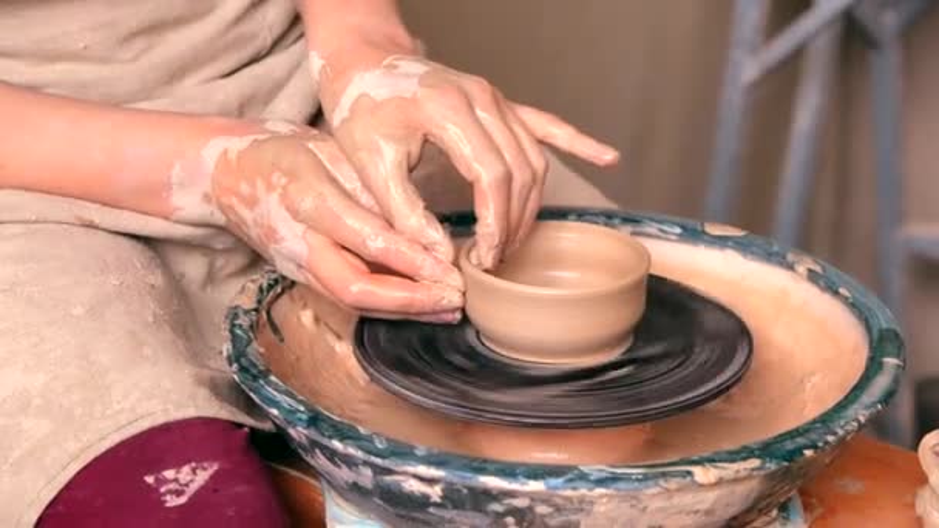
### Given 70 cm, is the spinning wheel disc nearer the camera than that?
no

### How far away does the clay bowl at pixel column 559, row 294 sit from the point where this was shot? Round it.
110 cm

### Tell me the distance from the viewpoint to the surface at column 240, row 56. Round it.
133 cm

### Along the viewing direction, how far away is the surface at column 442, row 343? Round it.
115 cm

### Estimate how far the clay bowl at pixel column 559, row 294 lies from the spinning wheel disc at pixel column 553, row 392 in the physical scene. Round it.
6 cm

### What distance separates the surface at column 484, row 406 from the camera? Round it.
107 cm

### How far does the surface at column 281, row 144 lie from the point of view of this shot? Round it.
117 cm

